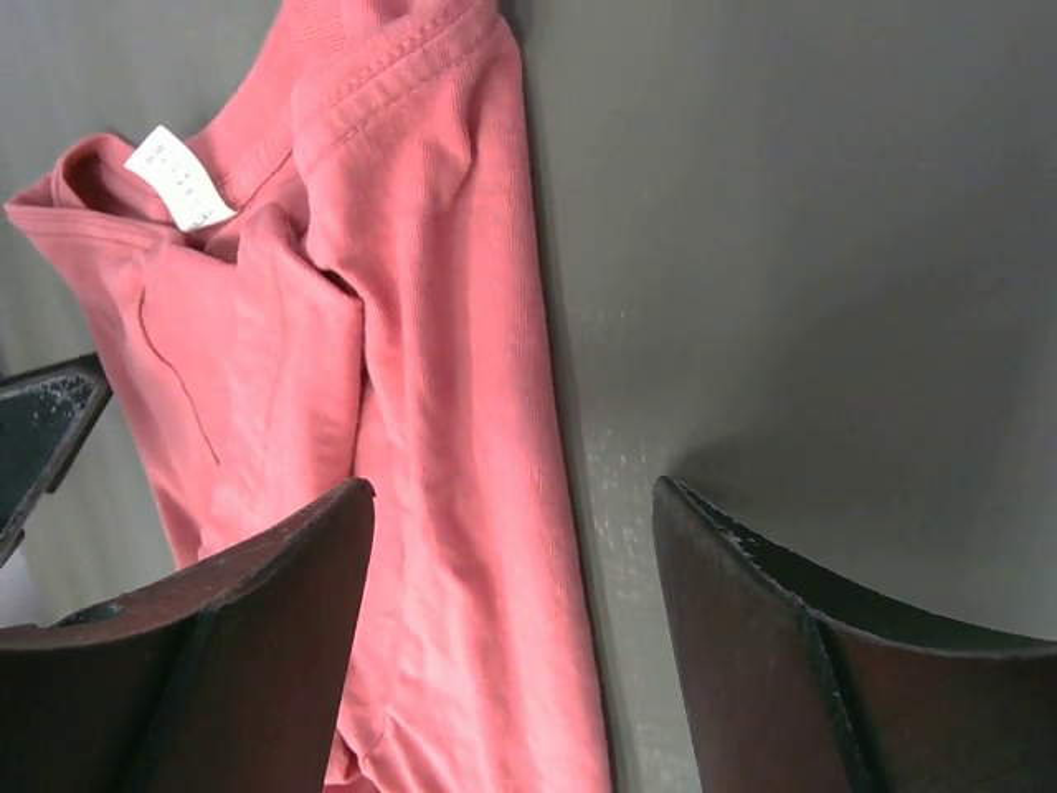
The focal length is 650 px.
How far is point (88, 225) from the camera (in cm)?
25.5
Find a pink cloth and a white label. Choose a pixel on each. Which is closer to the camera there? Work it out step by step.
Pink cloth: at (299, 346), depth ~ 18.8 cm
White label: at (162, 161), depth ~ 21.7 cm
Comparison: 18.8 < 21.7
Closer: pink cloth
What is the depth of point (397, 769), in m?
0.24
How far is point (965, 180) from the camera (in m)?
0.10
